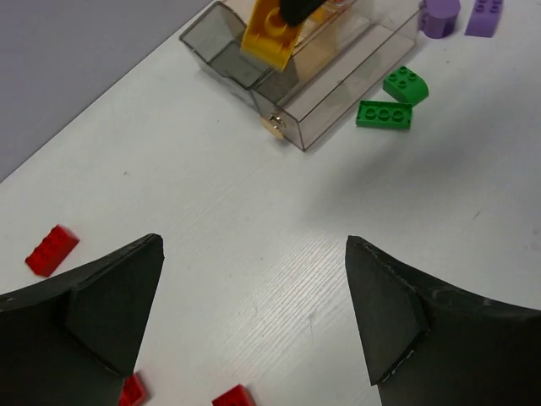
<question>If the yellow lego at pixel x=269, y=38 started tipping sideways toward the red lego at pixel x=55, y=247, which side of the yellow lego at pixel x=269, y=38, right or left as the camera sees it, would need a brace?</question>
<answer>Left.</answer>
<question>If the camera image is displayed rotated a half-turn, which side, right or left, would the red lego at pixel x=55, y=247 be on relative to the yellow lego at pixel x=269, y=38?</question>
<answer>Right.</answer>
<question>Using screen coordinates where y increases downward, is the dy needed to move a cursor from the yellow lego at pixel x=269, y=38 to the red lego at pixel x=55, y=247 positive or negative?</question>
<answer>Positive.</answer>
